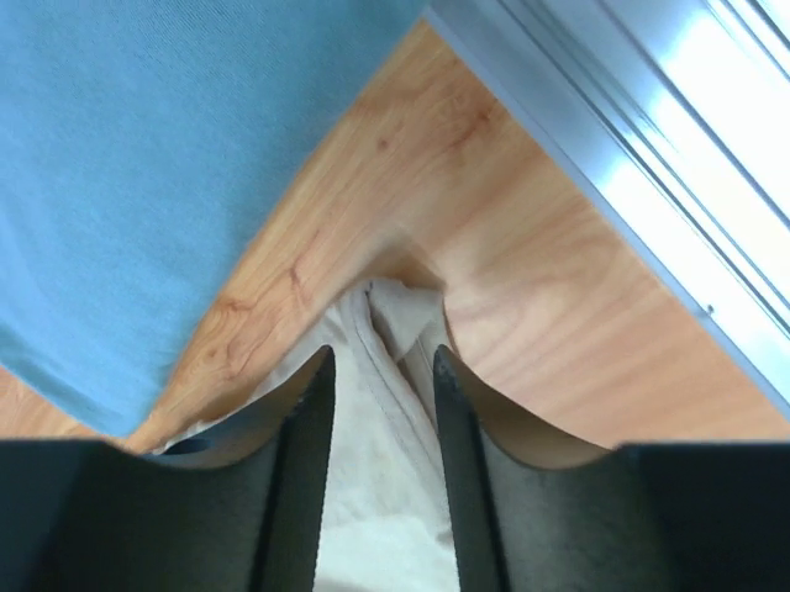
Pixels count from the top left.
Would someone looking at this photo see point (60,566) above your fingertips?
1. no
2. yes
1
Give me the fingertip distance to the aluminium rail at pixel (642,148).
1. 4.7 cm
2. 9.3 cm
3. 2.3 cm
2
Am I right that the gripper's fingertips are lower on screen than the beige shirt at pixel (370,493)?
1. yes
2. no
2
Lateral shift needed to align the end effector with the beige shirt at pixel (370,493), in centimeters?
Left by 0.7 cm.
